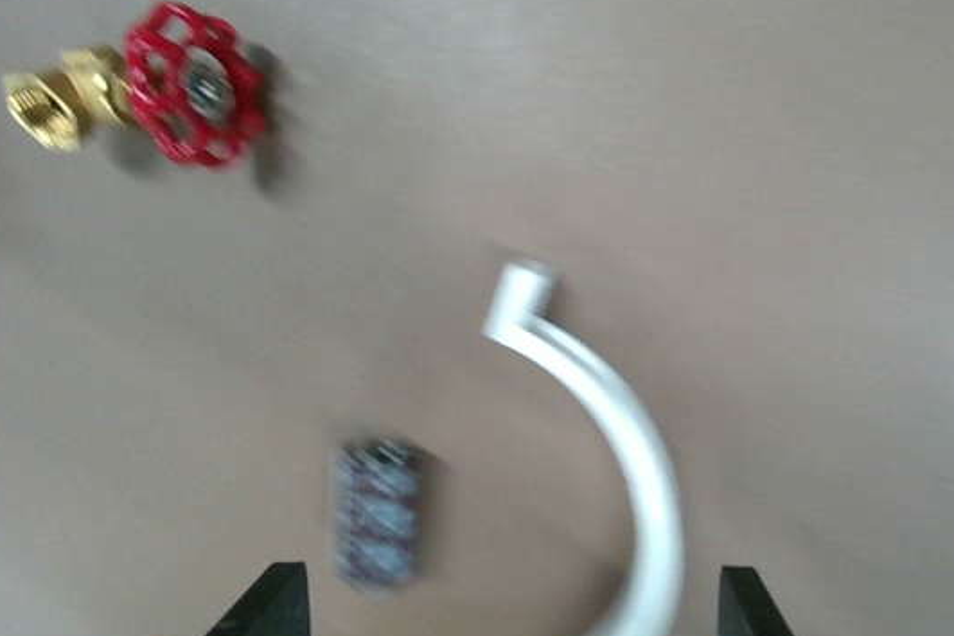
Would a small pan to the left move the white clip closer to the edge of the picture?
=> Yes
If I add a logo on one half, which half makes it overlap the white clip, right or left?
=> Right
